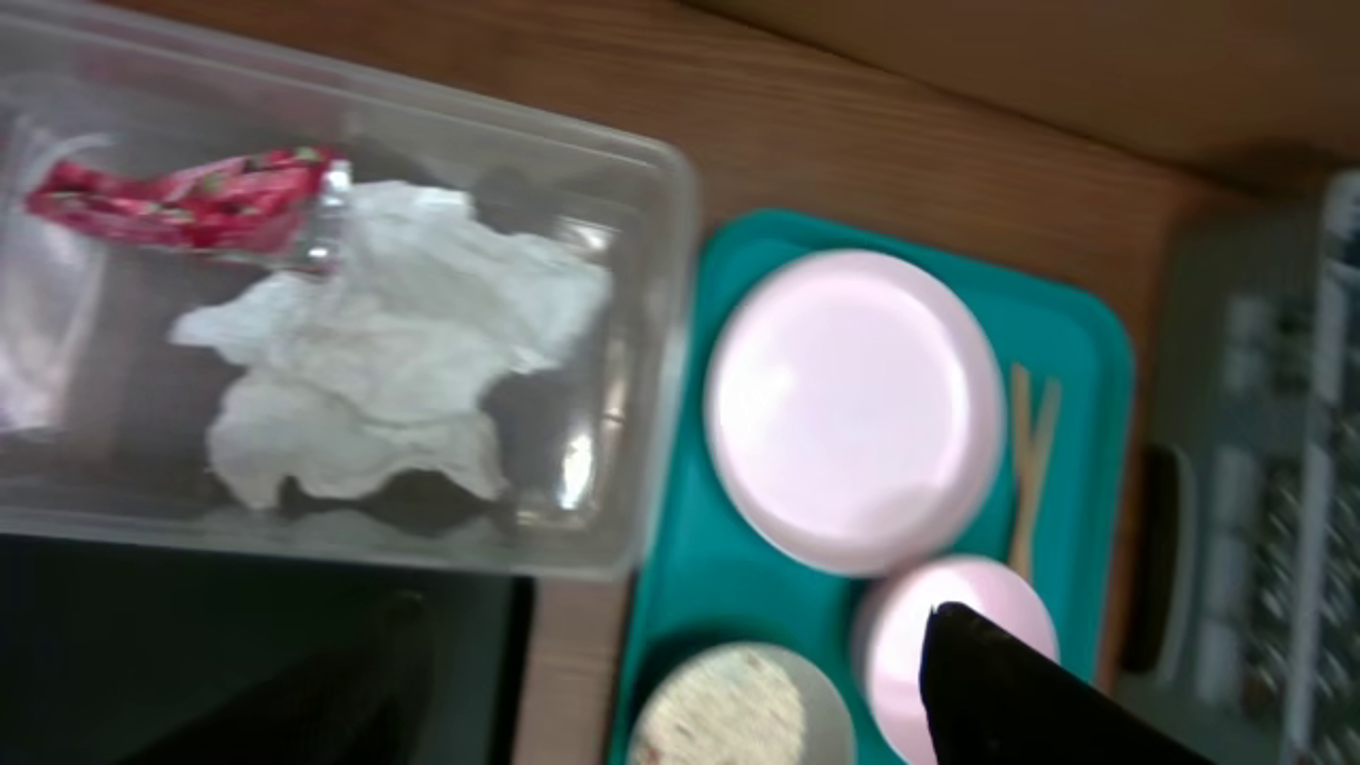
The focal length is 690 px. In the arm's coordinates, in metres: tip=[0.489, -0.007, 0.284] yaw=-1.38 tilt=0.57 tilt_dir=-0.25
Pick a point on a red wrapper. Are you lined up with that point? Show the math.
Red wrapper: pixel (228, 205)
Spot straight below the gripper: (537, 472)
Gap right in the picture ≈ -0.142 m
Gap up in the picture ≈ 0.123 m
Picture right, in the arm's axes = (cos(yaw), sin(yaw)) = (cos(-1.38), sin(-1.38)) = (0.190, -0.982)
Picture up, in the arm's axes = (-sin(yaw), cos(yaw)) = (0.982, 0.190)
Move = gap right × picture right + gap up × picture up = -0.142 × (0.190, -0.982) + 0.123 × (0.982, 0.190) = (0.094, 0.163) m
New position = tip + move = (0.489, -0.007) + (0.094, 0.163) = (0.583, 0.156) m
Distance to move = √(0.094² + 0.163²) = 0.188 m
Lined up (within 0.02 m)? 0.188 ≥ 0.02, so no
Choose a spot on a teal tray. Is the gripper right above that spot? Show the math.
Teal tray: pixel (725, 591)
Spot straight below the gripper: (537, 472)
Gap right in the picture ≈ 0.108 m
Gap up in the picture ≈ -0.070 m
Picture right, in the arm's axes = (cos(yaw), sin(yaw)) = (cos(-1.38), sin(-1.38)) = (0.190, -0.982)
Picture up, in the arm's axes = (-sin(yaw), cos(yaw)) = (0.982, 0.190)
Move = gap right × picture right + gap up × picture up = 0.108 × (0.190, -0.982) + (-0.070) × (0.982, 0.190) = (-0.048, -0.119) m
New position = tip + move = (0.489, -0.007) + (-0.048, -0.119) = (0.441, -0.126) m
Distance to move = √((-0.048)² + (-0.119)²) = 0.128 m
Lined up (within 0.02 m)? 0.128 ≥ 0.02, so no
